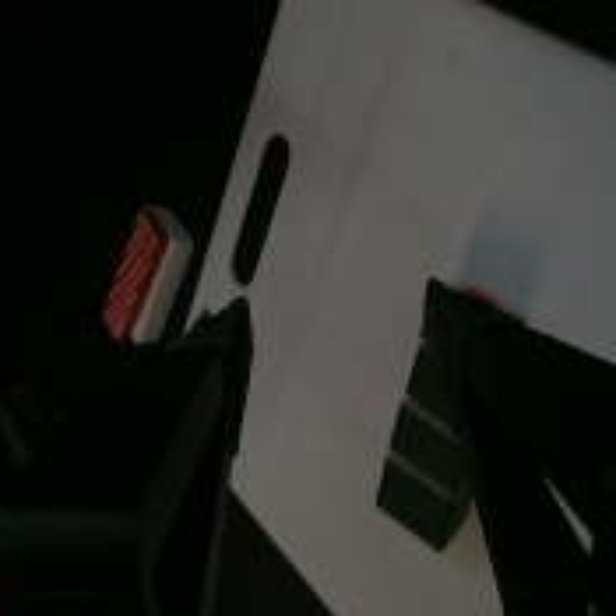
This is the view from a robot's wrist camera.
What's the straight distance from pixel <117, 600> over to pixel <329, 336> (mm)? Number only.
253

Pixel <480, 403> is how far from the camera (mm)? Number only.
122

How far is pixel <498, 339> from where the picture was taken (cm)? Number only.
10.8

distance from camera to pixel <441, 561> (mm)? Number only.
288

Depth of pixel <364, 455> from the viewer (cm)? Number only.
31.1

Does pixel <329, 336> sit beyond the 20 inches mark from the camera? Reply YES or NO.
NO

